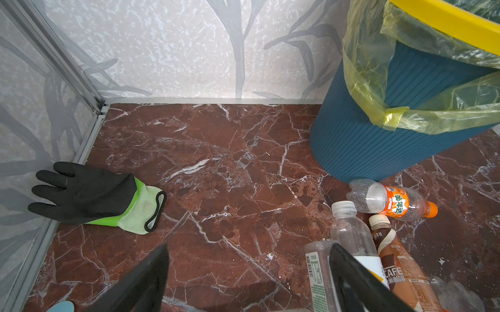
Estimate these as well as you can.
Input: Would a rule saying the gripper must be to the right of the black-and-green glove, in the camera's view, be satisfied?
Output: Yes.
Input: To push the black-and-green glove away from the gripper, which side of it should your hand go on, right or left, as seen from the camera?
Output: Right.
